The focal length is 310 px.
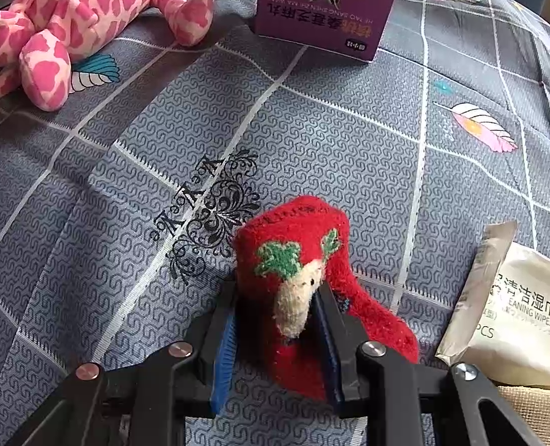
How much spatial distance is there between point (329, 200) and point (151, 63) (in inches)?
6.43

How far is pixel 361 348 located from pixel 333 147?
0.396ft

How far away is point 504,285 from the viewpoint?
0.114 m

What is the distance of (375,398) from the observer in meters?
0.064

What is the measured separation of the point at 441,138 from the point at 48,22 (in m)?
0.289

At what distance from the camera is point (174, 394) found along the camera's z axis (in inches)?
2.51

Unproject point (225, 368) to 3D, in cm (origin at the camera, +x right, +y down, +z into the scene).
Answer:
(-1.4, 4.3, 8.2)

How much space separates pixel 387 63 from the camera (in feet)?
0.736

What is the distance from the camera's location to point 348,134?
0.178 metres

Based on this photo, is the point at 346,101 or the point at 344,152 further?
the point at 346,101

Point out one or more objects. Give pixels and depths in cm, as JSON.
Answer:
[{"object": "quilt", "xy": [129, 184], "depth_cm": 13.6}, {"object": "pink giraffe plush", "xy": [89, 8], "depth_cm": 14.5}]

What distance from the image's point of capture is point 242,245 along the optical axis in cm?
10.5

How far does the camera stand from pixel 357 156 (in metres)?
0.170

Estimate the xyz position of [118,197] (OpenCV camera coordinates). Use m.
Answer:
(-0.073, -0.011, 0.132)

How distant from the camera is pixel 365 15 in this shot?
0.183 m

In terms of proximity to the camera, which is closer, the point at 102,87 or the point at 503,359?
the point at 503,359

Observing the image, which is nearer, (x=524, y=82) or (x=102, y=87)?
(x=102, y=87)

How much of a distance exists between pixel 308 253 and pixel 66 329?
104mm
